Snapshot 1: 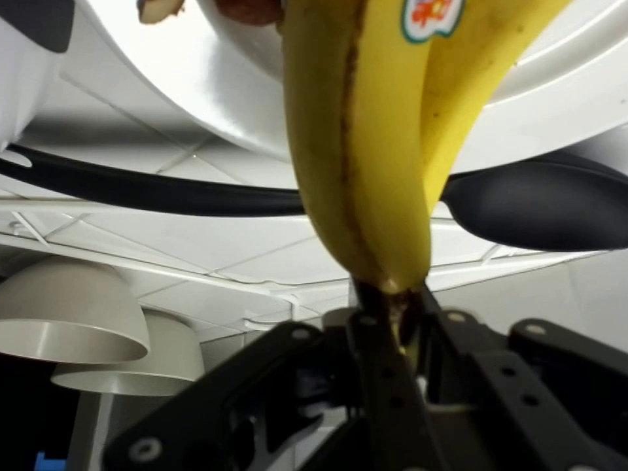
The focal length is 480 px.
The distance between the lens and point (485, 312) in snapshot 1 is 38.4 centimetres.
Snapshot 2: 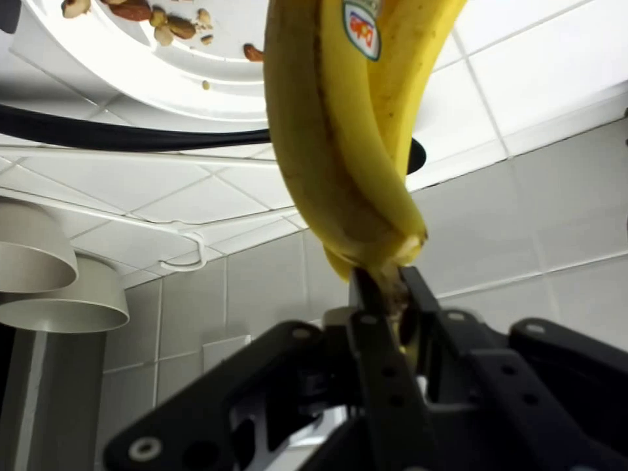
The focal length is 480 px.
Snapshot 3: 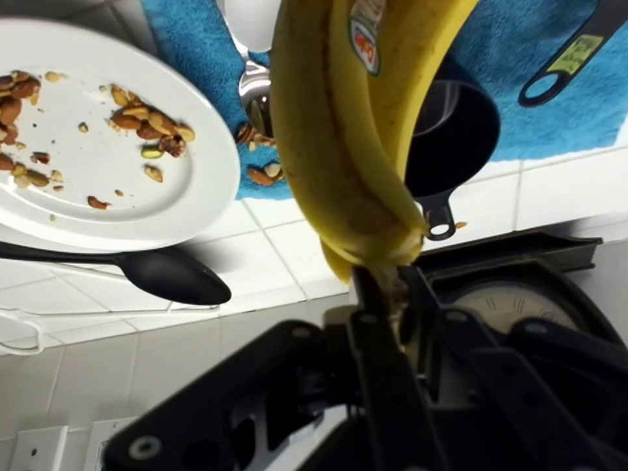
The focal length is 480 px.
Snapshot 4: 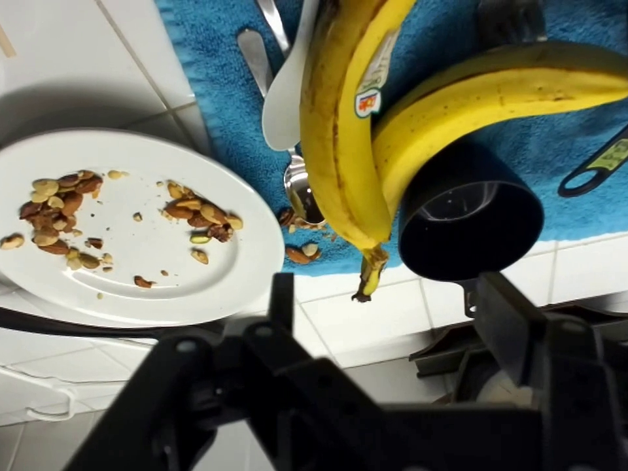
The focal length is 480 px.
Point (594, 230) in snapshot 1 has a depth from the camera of 24.9 centimetres.
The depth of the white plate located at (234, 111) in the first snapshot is 17.5 centimetres.
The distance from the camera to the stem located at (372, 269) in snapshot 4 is 27.8 centimetres.
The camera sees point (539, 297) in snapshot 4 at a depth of 44.3 centimetres.
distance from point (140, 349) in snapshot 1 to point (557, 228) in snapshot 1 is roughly 29.7 centimetres
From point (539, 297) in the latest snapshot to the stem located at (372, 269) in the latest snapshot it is 24.1 centimetres.
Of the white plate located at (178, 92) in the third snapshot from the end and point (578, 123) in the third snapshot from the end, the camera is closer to the white plate located at (178, 92) in the third snapshot from the end.
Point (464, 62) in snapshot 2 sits 32.1 centimetres from the camera.
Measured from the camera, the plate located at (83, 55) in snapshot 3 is 25.8 centimetres away.
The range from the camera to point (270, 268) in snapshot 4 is 35.5 centimetres.
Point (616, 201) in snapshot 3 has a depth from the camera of 42.8 centimetres.
